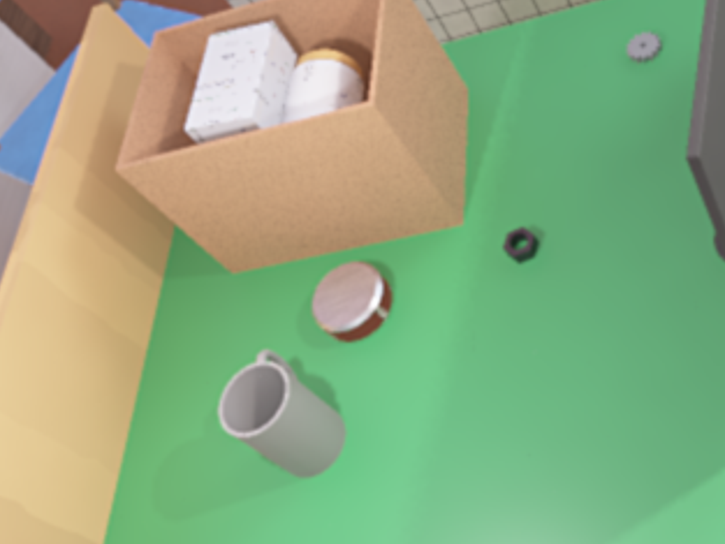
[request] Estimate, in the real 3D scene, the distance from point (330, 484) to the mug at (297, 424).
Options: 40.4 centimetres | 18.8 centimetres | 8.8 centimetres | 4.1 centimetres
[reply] 8.8 centimetres
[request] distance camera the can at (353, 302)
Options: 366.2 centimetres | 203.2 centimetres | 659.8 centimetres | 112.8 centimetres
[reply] 112.8 centimetres
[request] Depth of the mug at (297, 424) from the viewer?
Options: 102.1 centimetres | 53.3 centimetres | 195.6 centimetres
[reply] 102.1 centimetres
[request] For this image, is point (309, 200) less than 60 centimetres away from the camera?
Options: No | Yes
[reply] No
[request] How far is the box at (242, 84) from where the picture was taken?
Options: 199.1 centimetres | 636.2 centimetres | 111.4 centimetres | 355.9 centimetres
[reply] 111.4 centimetres
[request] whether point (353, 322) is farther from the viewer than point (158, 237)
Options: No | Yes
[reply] No
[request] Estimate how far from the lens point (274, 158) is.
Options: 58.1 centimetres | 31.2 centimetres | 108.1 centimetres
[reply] 108.1 centimetres
